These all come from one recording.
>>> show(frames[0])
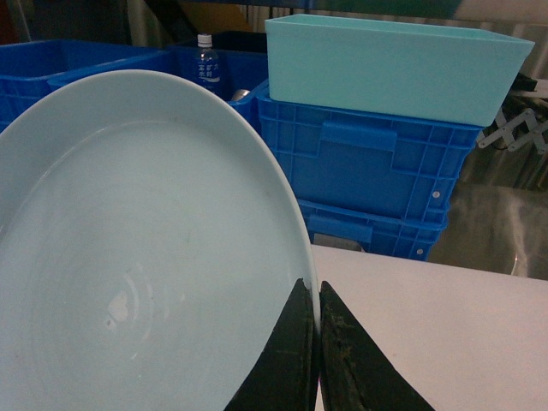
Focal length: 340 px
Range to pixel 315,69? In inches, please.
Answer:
17.9
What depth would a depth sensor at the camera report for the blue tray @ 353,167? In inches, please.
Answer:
20.5
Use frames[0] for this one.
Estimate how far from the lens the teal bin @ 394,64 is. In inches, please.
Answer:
16.9
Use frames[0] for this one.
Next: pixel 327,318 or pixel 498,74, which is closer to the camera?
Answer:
pixel 327,318
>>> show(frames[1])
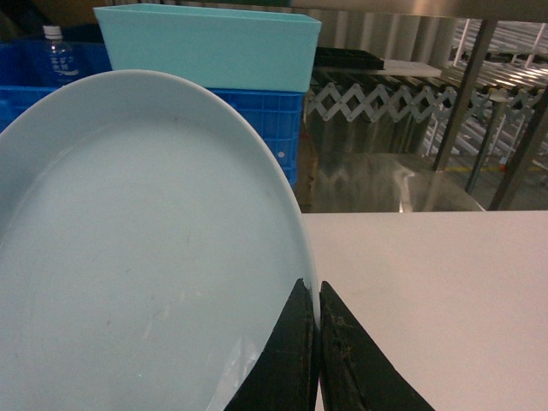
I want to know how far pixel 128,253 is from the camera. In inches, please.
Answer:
5.4
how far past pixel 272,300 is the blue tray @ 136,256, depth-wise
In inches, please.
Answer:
1.0
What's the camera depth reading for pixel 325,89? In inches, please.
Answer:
59.6
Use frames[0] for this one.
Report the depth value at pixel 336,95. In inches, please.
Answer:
18.3
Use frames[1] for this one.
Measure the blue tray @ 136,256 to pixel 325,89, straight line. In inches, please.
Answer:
59.6
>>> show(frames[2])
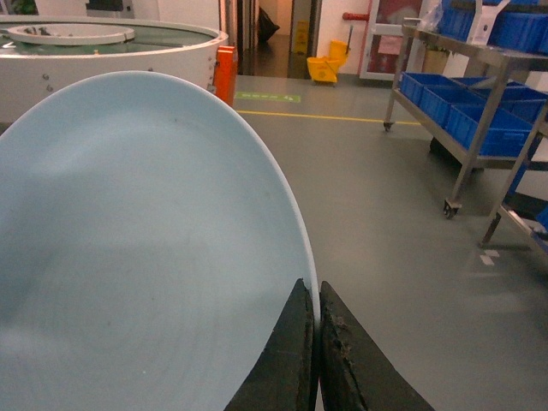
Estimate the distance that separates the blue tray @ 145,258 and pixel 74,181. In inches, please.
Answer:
2.0
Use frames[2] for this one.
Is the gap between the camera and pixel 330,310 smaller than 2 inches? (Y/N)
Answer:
N
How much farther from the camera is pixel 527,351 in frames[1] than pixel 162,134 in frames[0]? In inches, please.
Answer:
11.1
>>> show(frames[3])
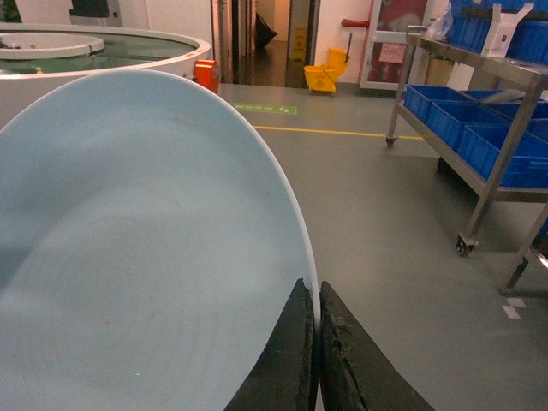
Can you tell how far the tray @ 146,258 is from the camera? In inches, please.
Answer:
5.2
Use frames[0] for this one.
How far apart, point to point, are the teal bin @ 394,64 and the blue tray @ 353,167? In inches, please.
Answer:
6.0
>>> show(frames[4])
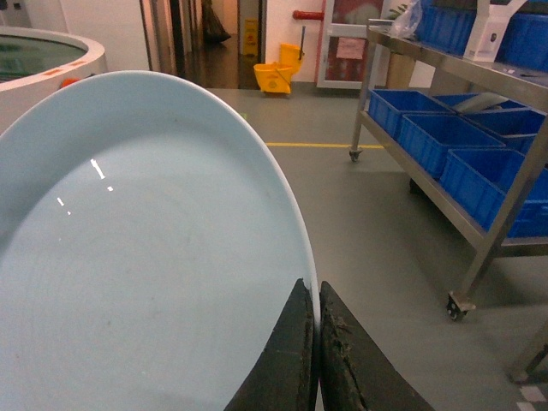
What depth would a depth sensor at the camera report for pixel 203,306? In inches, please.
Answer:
4.7
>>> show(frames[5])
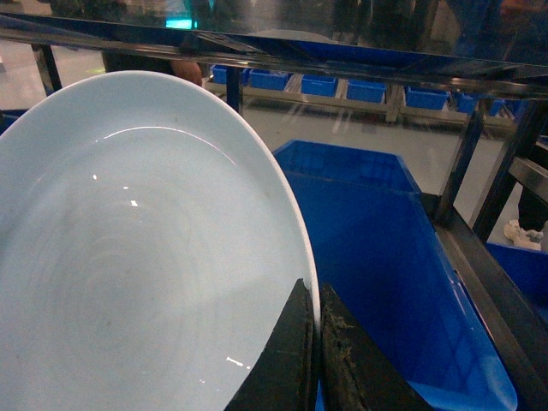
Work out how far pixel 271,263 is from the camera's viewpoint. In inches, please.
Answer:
4.4
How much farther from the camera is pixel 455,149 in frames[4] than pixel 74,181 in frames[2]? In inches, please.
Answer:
52.2
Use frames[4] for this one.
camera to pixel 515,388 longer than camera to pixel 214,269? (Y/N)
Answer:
Y
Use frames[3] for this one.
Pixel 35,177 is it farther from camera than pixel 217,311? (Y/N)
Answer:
Y
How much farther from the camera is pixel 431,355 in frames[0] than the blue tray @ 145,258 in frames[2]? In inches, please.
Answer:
10.5
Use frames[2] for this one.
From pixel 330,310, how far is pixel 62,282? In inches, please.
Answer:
4.7
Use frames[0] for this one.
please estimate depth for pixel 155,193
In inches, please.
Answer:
5.2
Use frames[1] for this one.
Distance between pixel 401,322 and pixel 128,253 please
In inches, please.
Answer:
15.6
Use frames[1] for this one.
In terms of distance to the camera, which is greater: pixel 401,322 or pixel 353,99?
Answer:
pixel 353,99
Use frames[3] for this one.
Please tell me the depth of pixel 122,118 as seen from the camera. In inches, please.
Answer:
5.6
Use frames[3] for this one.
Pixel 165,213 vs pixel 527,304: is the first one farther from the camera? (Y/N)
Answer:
N
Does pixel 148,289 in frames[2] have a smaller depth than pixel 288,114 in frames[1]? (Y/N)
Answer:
Y
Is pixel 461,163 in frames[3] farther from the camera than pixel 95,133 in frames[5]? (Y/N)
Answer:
Y
